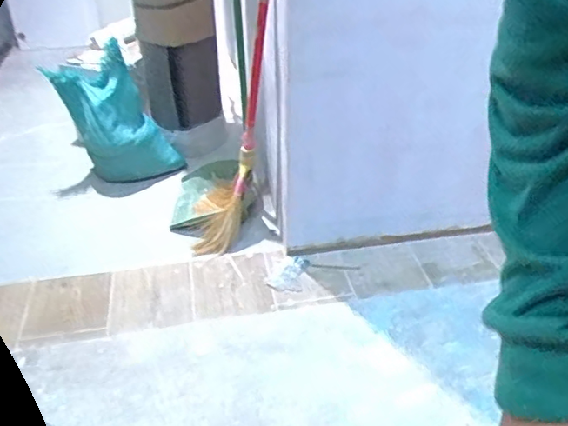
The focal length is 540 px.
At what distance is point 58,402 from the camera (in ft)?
3.641

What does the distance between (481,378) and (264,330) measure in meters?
0.480

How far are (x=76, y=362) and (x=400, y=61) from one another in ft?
3.259

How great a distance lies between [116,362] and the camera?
46.27 inches

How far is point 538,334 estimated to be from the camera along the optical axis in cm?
28.9

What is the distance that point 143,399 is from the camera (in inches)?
43.35

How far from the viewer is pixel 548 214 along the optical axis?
294mm

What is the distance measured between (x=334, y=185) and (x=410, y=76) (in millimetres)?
315

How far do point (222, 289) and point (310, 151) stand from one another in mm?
406

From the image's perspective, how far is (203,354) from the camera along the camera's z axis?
1.184 meters

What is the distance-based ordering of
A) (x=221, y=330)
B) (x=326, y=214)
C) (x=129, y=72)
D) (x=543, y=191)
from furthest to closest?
(x=129, y=72), (x=326, y=214), (x=221, y=330), (x=543, y=191)

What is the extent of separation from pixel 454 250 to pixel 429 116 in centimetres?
37.4

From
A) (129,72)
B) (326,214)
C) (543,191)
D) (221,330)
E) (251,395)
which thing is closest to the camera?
(543,191)

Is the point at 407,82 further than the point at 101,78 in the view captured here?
No

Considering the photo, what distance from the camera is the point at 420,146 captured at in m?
1.365

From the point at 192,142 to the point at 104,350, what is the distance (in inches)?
31.48

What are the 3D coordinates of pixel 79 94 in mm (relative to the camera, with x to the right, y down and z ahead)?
(-594, -345, 1563)

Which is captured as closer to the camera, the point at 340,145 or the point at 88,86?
the point at 340,145

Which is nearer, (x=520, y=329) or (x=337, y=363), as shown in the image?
(x=520, y=329)

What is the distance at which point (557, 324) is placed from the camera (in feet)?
0.937

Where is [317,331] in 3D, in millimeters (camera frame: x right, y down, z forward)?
(76, 272, 1230)

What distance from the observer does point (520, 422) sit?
0.304 metres

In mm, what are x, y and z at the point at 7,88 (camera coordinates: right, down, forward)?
(-1147, -518, 2229)
